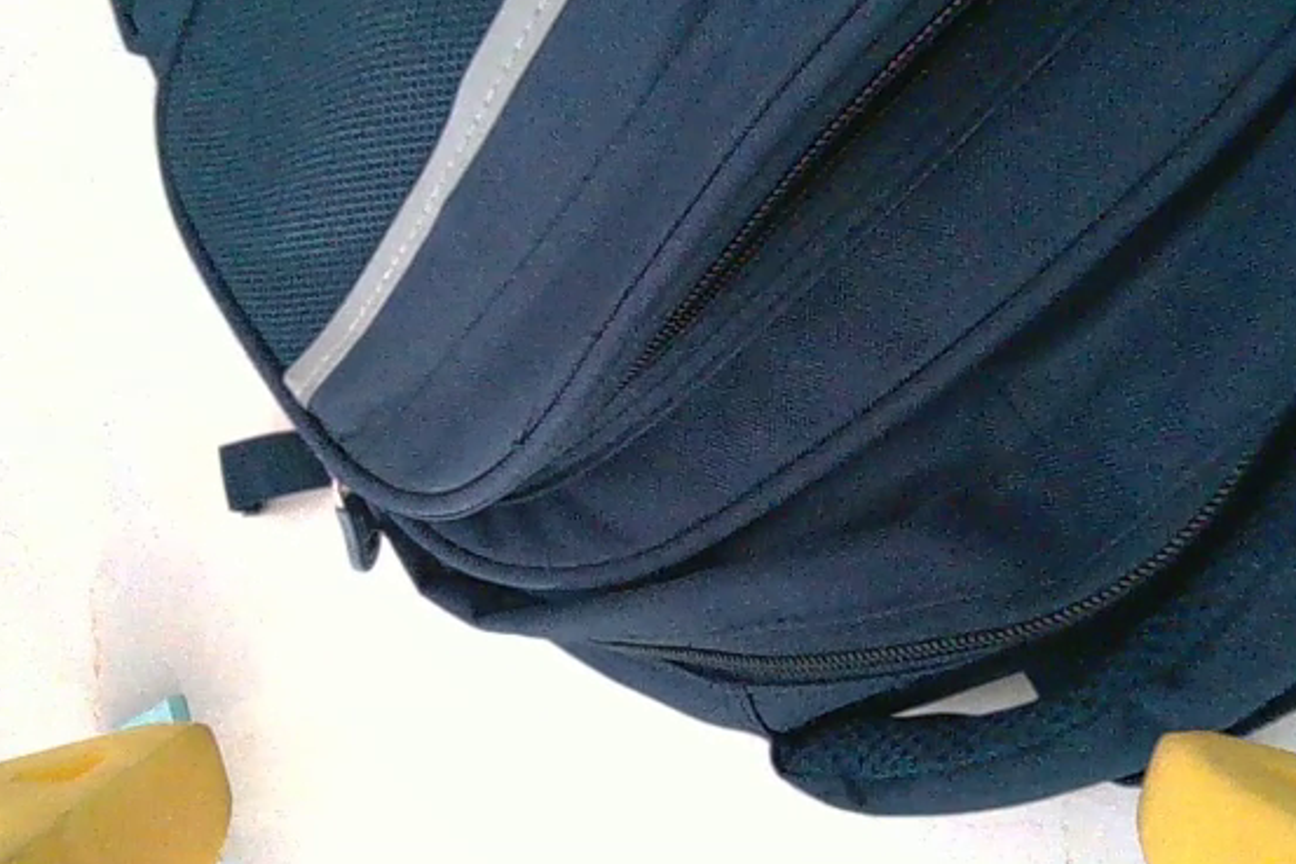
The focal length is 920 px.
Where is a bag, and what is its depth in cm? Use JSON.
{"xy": [833, 310], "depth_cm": 16.4}
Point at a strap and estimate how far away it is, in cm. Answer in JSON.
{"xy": [270, 467], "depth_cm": 34.5}
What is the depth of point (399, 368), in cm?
19.4
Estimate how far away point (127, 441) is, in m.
0.446
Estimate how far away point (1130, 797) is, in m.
0.196
